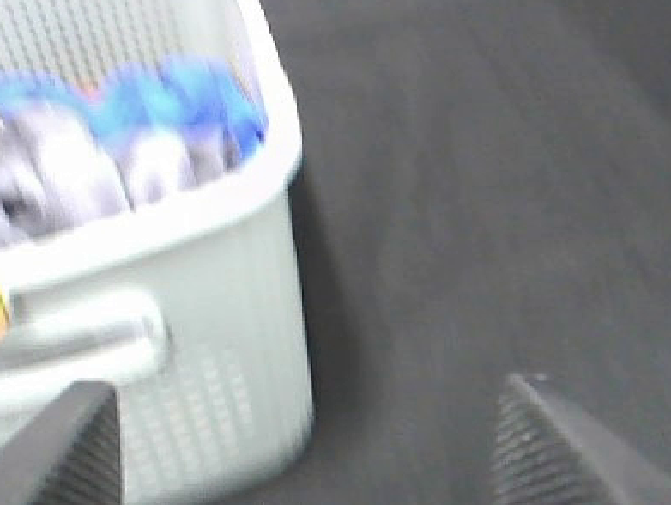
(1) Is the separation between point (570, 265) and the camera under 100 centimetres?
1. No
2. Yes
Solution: 2.
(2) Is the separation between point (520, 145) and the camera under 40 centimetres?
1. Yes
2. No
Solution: 2.
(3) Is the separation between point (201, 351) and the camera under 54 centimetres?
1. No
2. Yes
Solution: 2.
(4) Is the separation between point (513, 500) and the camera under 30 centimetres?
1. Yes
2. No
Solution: 1.
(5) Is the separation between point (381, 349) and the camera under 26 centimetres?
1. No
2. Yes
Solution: 1.
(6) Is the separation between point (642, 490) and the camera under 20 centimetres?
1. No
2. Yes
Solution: 2.
